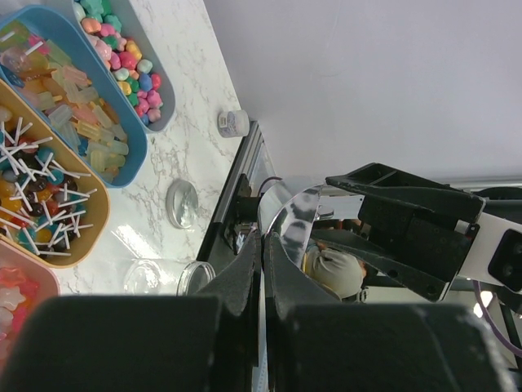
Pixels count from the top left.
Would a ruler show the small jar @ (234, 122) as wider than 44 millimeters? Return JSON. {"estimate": true}
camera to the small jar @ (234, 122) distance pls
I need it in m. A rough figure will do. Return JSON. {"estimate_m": 0.71}
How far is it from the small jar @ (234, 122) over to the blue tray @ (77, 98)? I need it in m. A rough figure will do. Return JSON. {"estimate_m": 0.39}
